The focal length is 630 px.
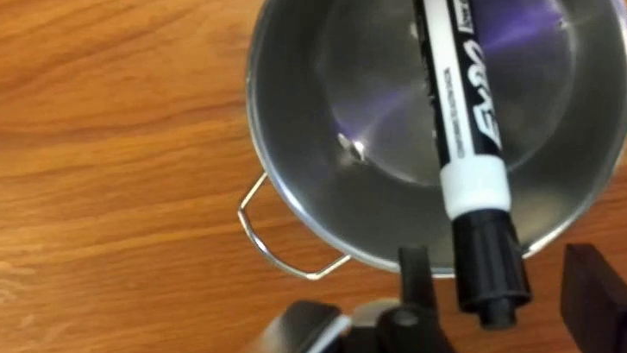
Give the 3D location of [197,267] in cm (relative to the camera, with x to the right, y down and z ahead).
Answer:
(-4.9, 3.9, 27.7)

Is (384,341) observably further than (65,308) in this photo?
No

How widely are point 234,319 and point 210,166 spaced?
69 millimetres

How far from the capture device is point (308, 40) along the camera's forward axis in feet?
0.71

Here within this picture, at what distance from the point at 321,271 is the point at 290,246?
16 mm

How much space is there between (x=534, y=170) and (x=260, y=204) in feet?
0.37

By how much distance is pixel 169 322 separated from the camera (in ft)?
0.94

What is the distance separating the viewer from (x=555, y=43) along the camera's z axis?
0.678 ft

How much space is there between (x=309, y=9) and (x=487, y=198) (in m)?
0.08

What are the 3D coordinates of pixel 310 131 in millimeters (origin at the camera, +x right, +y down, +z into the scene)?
(-1, -15, 216)

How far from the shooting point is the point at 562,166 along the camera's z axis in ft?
0.61

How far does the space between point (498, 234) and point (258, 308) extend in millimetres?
146

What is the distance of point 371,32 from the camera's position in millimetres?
226

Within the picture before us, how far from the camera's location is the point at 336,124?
234mm

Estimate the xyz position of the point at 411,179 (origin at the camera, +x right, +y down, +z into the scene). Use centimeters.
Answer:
(3.7, 0.1, 23.4)

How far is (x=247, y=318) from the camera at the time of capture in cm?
27.7

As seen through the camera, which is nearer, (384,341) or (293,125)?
(384,341)

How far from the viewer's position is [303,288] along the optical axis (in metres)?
0.27

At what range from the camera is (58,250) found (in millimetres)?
292

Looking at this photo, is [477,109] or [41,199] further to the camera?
[41,199]

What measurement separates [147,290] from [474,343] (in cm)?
14.4

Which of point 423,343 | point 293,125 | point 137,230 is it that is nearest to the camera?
point 423,343

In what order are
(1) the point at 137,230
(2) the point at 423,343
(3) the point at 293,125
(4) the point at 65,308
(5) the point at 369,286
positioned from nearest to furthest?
(2) the point at 423,343
(3) the point at 293,125
(5) the point at 369,286
(1) the point at 137,230
(4) the point at 65,308
